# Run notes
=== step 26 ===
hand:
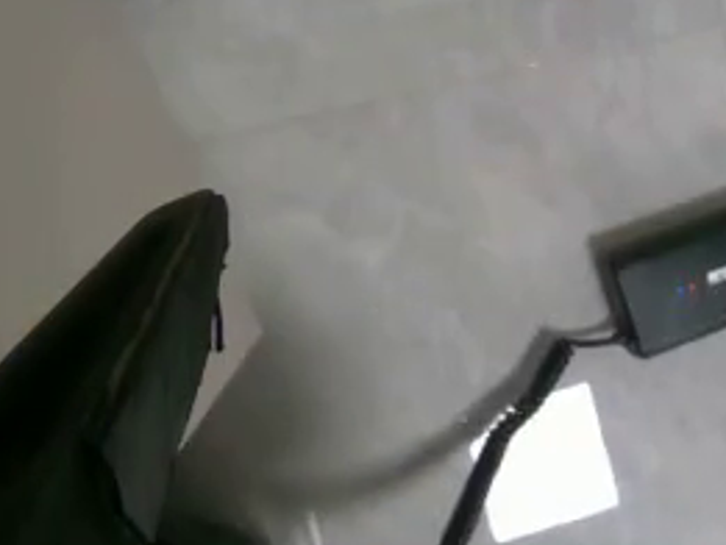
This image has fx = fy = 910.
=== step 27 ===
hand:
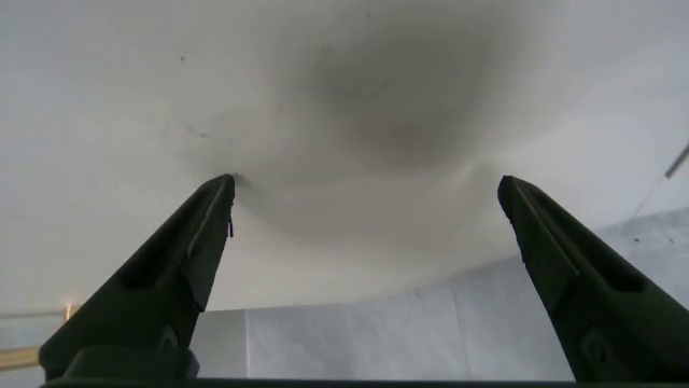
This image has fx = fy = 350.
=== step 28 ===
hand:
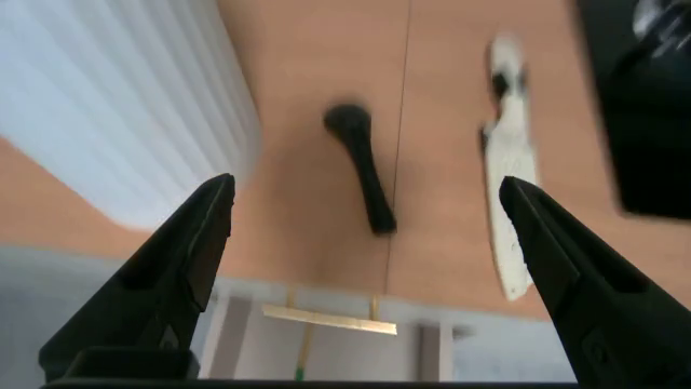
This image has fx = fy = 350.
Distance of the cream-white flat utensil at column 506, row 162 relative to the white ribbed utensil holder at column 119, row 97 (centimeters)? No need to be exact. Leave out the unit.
30
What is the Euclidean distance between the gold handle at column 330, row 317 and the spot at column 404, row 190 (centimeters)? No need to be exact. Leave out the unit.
17
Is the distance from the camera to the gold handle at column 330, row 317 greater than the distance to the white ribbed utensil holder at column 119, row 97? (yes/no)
yes
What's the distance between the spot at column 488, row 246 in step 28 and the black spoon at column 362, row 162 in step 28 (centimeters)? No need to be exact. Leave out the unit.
13
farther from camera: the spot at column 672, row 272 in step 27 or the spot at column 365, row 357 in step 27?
spot at column 365, row 357 in step 27
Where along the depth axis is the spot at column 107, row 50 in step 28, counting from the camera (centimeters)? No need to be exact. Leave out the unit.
15
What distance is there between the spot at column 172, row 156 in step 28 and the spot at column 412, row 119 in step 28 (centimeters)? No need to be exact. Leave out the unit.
23
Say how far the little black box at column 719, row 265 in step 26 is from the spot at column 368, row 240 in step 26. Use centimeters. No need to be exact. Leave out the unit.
32
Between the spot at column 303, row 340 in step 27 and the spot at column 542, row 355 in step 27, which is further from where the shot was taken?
spot at column 303, row 340 in step 27
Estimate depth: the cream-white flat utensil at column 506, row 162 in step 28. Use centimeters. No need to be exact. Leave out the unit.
33
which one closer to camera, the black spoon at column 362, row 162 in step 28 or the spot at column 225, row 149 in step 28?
spot at column 225, row 149 in step 28
